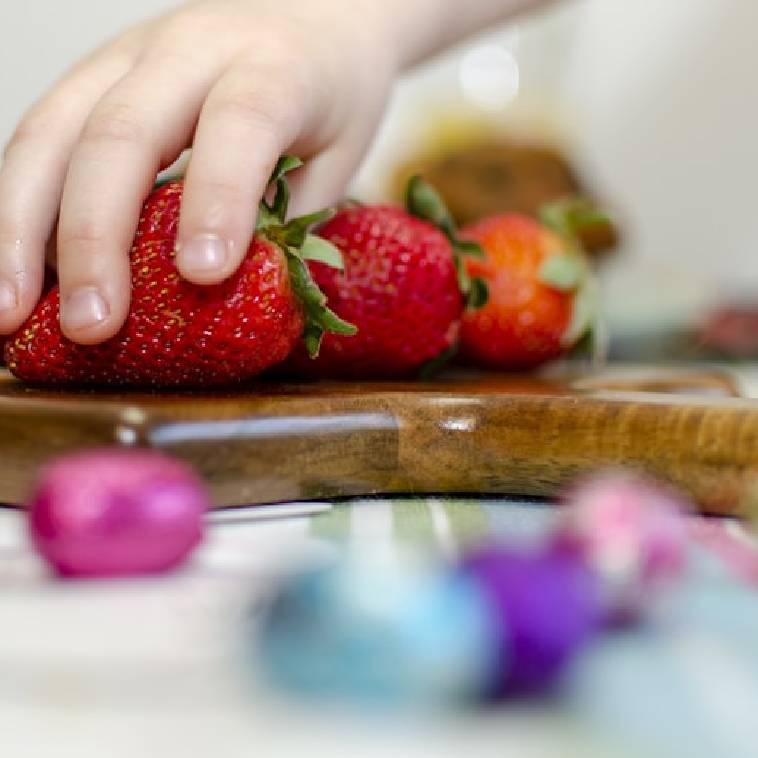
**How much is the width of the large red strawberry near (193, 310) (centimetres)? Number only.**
3

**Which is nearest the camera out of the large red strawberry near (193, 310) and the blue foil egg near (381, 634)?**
blue foil egg

